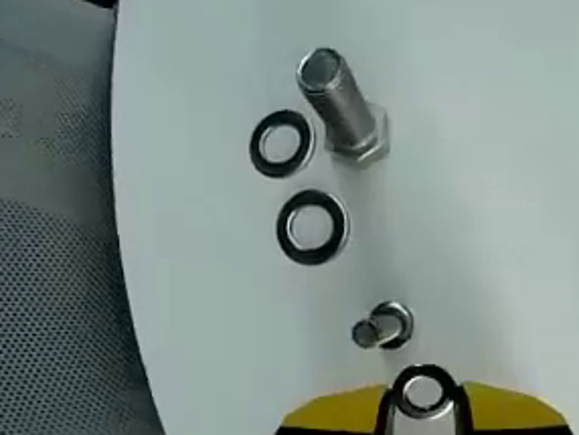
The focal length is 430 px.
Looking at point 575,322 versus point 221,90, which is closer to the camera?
point 575,322

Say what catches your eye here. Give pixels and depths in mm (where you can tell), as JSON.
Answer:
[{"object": "larger upright bolt", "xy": [339, 106], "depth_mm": 154}, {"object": "small metal washer", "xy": [424, 393]}, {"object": "small threaded stud", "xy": [383, 326]}]

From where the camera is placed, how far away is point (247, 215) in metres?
0.221

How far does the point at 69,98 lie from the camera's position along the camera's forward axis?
28.6 centimetres

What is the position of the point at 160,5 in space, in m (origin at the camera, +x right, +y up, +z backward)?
(-0.109, 0.157, -0.292)

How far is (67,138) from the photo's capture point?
0.281m

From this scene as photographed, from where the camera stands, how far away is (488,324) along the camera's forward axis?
0.546 ft

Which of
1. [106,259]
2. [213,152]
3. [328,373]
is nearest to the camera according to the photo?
[328,373]

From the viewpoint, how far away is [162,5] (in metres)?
0.291

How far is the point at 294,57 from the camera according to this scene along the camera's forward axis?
0.757ft

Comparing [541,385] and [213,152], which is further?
[213,152]

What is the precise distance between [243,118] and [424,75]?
10.0 cm

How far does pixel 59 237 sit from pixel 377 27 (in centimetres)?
24.1

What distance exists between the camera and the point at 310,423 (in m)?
0.087

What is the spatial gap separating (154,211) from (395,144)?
0.471ft

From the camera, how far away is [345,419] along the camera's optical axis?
3.46 inches

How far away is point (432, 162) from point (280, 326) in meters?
0.107

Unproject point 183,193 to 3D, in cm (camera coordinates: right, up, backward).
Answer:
(-6.2, 1.3, -24.1)
